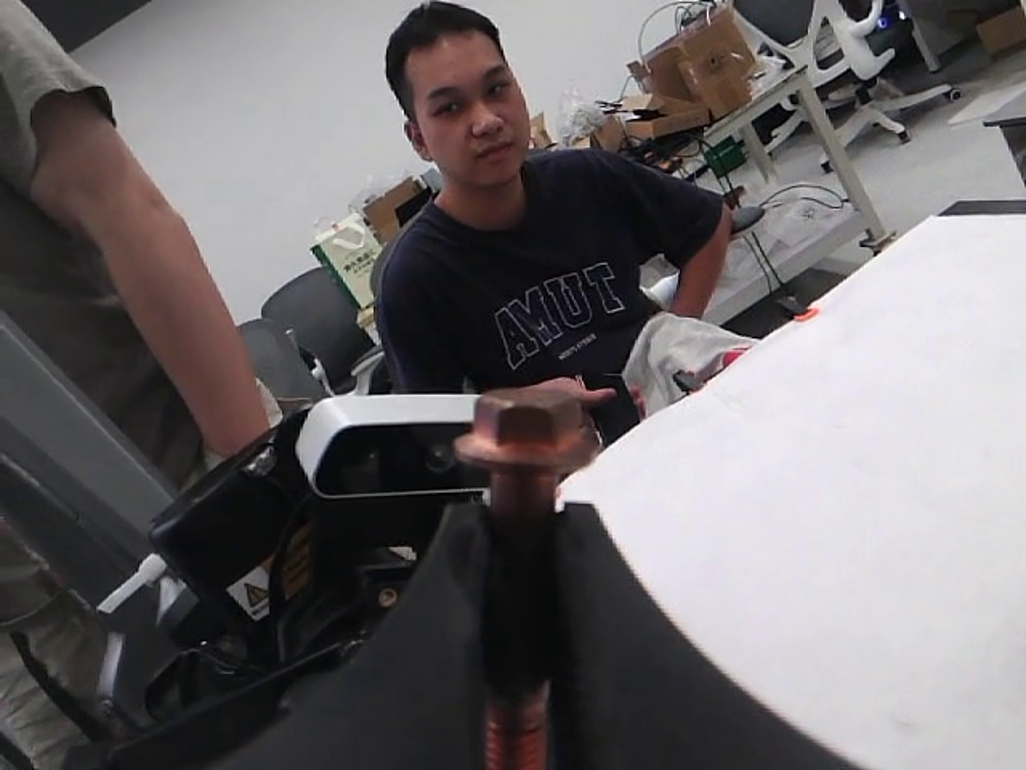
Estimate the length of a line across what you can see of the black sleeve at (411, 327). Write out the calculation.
Physical span ≈ 10.1 cm
Edges: (380, 339), (443, 316)
Span in pixels = √((443 − 380)² + (339 − 316)²) = 67 px
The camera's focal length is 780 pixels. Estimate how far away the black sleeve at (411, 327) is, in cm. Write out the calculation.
Distance from the camera = focal length × physical span ÷ span in pixels = 780 × 10.1 ÷ 67 = 117.6 cm
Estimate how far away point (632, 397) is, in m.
1.102
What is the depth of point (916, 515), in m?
0.440
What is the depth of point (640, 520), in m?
0.595
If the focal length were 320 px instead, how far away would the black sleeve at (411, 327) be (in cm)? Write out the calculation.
Distance from the camera = focal length × physical span ÷ span in pixels = 320 × 10.1 ÷ 67 = 48.2 cm
